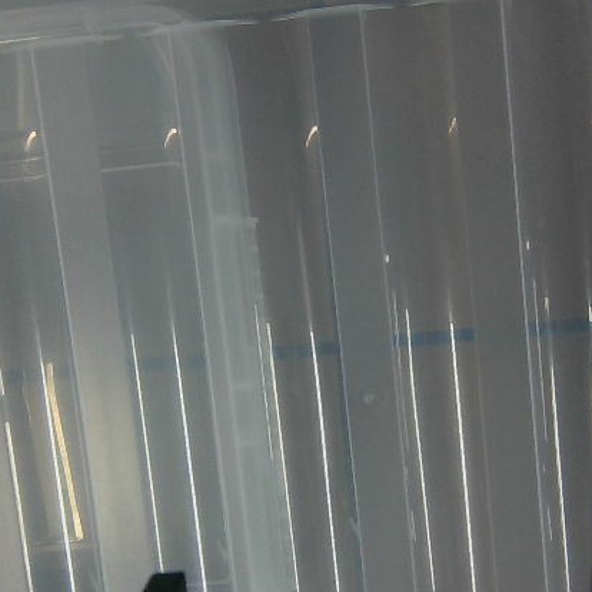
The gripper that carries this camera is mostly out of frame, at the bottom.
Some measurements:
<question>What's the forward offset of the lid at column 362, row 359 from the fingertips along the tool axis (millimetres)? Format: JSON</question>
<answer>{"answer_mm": 328}</answer>
